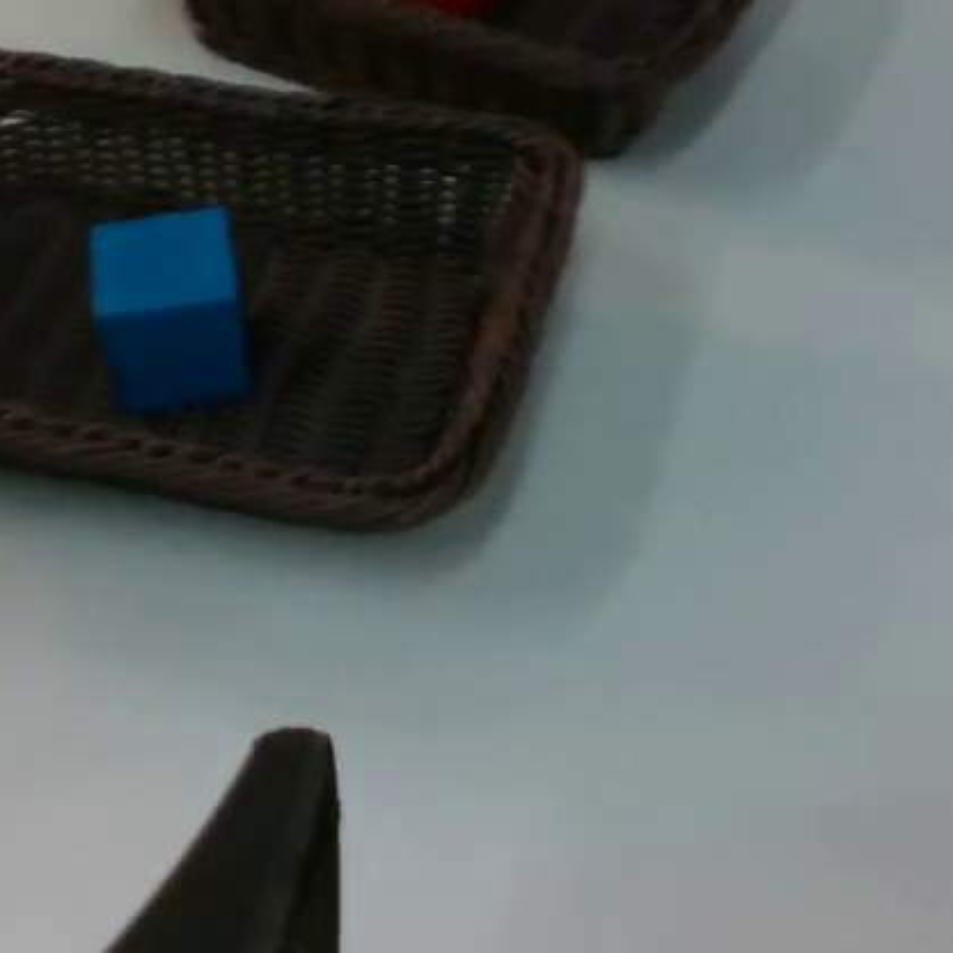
> Quick check: is the blue cube located at (163, 271) narrow enough for fingers that open to 4 inches? True or false?
True.
> Centring the blue cube located at (163, 271) horizontally in the frame: does it need to travel right or left?
right
